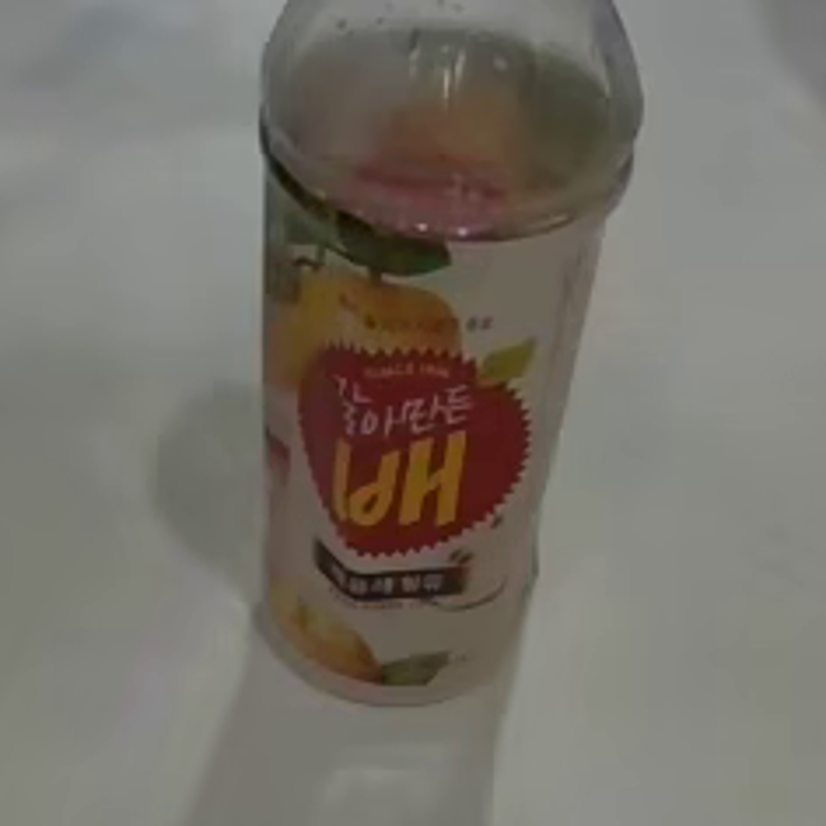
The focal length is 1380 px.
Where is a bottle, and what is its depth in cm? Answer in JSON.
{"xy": [432, 204], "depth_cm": 22.5}
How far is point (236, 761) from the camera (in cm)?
32.4
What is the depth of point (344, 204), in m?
0.229
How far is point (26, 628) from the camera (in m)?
0.340
